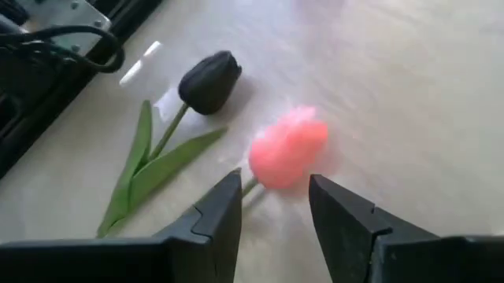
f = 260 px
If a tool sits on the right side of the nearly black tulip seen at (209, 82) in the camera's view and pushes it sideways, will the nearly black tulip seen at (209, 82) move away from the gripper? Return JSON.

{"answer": "yes"}

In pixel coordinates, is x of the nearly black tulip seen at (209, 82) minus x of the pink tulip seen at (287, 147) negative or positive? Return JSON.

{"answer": "negative"}

